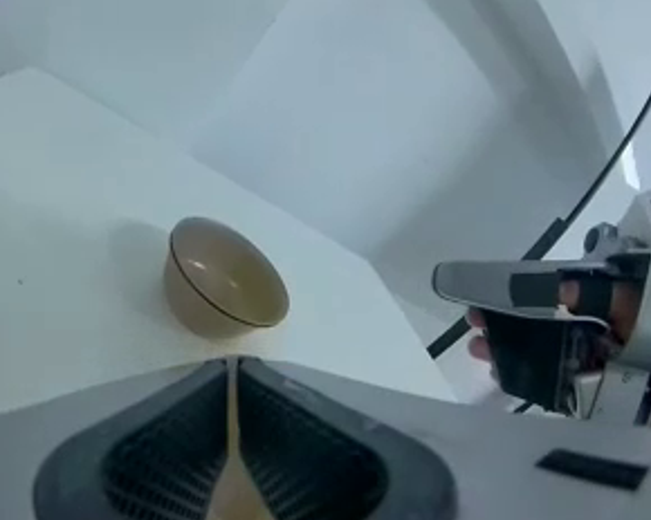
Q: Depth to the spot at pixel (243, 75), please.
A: 63.2 centimeters
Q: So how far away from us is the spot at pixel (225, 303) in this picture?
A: 30.3 centimeters
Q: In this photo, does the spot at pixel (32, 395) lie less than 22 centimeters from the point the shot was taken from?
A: yes
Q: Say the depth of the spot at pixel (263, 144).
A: 74.7 centimeters
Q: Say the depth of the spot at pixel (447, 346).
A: 92.2 centimeters
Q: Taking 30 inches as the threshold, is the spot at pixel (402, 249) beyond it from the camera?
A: yes
